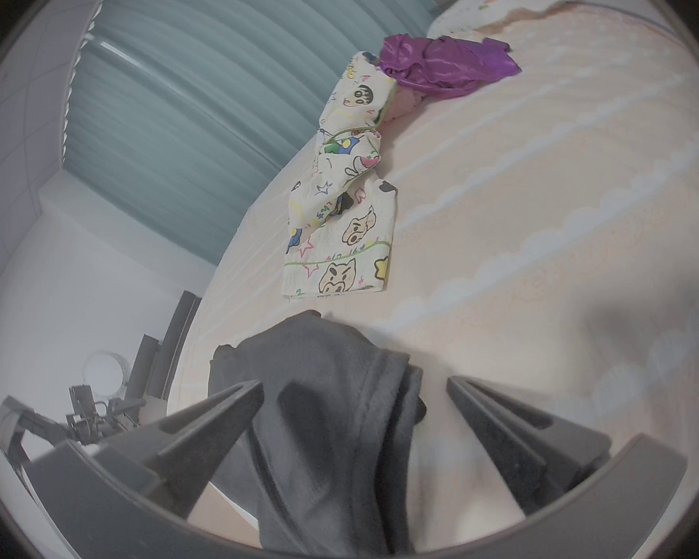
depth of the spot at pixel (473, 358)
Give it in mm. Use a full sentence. From the lens, the spot at pixel (473, 358) is about 85 mm away.
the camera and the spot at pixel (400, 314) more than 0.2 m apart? nope
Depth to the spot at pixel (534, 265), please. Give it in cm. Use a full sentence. The range from the camera to the spot at pixel (534, 265) is 8.2 cm.
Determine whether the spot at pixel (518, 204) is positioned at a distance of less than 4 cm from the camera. nope
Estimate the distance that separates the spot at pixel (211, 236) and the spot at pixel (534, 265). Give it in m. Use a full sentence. The distance of the spot at pixel (211, 236) from the spot at pixel (534, 265) is about 2.569 m.
